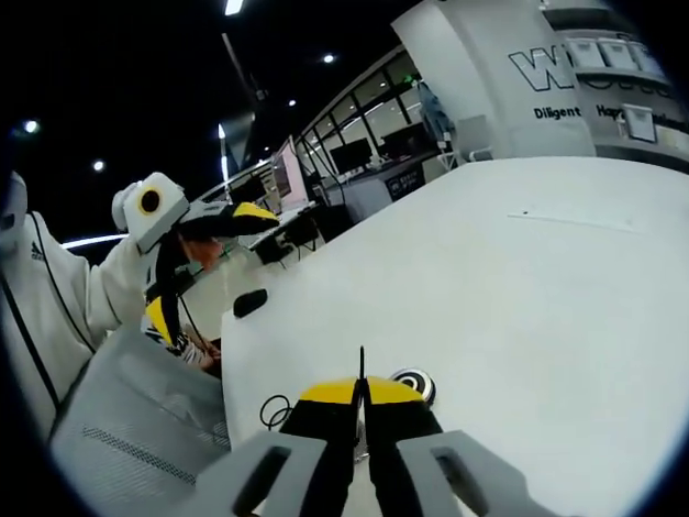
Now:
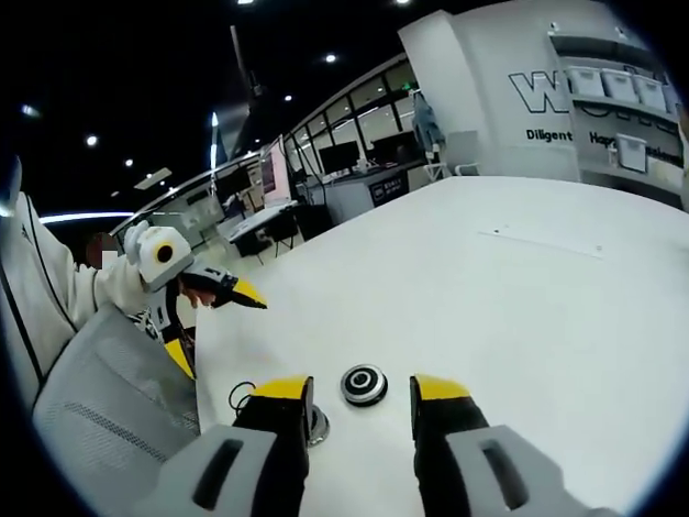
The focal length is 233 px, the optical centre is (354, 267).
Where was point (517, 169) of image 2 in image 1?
[531, 150]
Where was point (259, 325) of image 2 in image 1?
[289, 331]
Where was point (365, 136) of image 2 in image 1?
[374, 133]
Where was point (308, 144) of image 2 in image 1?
[318, 147]
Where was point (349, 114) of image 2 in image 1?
[356, 113]
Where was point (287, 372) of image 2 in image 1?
[321, 380]
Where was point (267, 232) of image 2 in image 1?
[287, 238]
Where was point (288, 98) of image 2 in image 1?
[292, 103]
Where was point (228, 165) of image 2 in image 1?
[240, 175]
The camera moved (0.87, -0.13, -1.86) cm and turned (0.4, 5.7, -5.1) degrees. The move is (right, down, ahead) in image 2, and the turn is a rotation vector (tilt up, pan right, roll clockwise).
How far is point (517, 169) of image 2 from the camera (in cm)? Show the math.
Match in image 1: (531, 150)
Lens distortion: too large to triangulate
Depth ≈ 84.8 cm
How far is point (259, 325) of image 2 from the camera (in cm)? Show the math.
Match in image 1: (289, 331)
Lens distortion: too large to triangulate
Depth ≈ 36.2 cm
